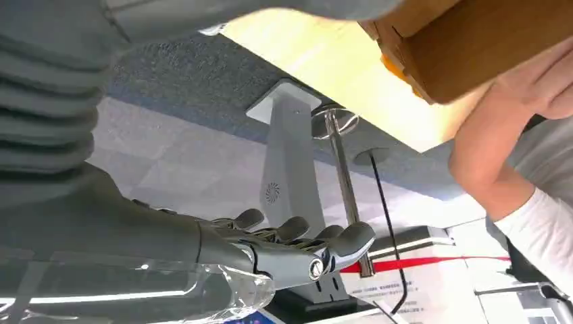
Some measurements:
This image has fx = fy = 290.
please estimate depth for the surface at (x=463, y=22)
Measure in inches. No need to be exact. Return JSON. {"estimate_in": 7}
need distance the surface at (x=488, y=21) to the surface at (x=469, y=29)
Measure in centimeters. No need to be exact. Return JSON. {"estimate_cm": 1}
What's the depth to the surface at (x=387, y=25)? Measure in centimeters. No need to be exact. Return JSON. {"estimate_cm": 19}
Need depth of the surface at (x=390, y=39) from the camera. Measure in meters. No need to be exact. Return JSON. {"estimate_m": 0.18}
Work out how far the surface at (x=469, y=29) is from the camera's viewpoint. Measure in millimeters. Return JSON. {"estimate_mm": 180}
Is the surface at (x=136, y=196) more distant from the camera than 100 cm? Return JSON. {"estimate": true}
